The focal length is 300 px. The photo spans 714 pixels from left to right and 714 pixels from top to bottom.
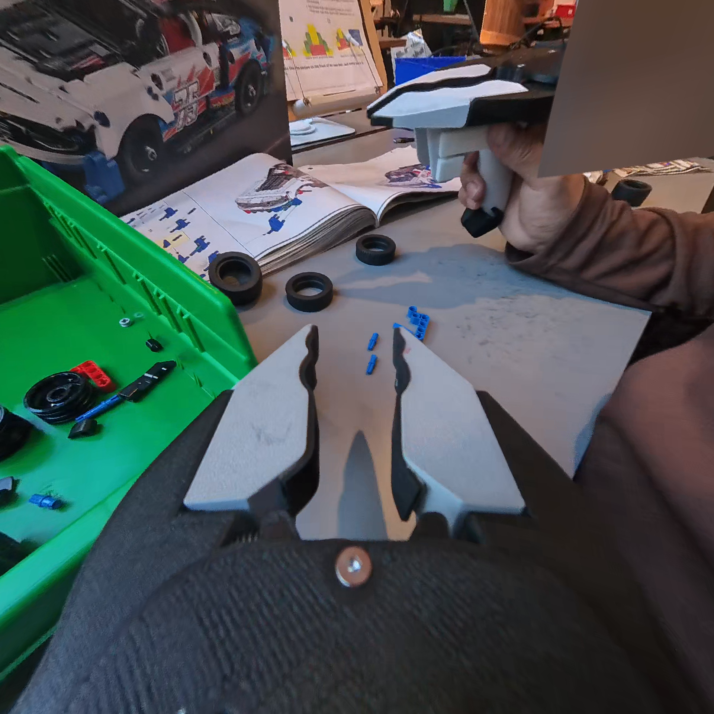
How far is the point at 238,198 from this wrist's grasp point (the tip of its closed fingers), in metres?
0.292

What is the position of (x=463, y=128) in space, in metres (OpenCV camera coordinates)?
(0.076, -0.165, 0.215)

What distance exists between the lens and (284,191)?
0.347 m

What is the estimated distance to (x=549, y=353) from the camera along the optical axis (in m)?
0.243

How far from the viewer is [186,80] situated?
1.091ft

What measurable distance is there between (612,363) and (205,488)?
0.294 meters

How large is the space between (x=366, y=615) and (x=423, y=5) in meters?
4.666

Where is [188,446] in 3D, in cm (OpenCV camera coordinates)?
(-4.2, 2.2, 7.5)

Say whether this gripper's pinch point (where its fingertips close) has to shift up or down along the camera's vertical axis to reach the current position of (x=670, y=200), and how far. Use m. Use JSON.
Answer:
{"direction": "up", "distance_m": 0.221}

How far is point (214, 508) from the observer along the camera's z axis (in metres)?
0.062

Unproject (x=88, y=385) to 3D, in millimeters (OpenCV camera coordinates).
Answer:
(-173, 19, 194)

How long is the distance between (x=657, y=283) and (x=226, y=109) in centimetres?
50.6

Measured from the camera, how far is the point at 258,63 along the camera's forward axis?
366mm

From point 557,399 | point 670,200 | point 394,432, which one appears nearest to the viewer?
point 394,432

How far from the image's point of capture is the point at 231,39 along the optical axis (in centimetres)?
33.8

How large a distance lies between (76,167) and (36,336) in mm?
199

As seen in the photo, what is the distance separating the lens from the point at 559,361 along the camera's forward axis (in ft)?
0.780

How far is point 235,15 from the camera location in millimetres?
328

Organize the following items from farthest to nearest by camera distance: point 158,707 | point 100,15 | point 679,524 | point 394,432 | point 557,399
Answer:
point 100,15 > point 557,399 > point 679,524 > point 394,432 > point 158,707

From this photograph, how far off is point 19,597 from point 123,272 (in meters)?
0.164

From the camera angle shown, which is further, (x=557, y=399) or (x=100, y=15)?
(x=100, y=15)

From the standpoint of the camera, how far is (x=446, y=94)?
199 millimetres

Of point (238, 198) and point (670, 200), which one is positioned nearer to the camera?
point (238, 198)

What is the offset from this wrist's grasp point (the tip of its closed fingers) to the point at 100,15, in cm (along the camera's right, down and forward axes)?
(-23.0, -29.1, 11.7)

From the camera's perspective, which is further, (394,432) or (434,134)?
(434,134)

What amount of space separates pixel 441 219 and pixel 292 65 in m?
0.370

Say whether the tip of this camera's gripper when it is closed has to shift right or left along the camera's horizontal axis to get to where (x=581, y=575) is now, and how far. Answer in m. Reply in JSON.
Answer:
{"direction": "right", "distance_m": 0.039}
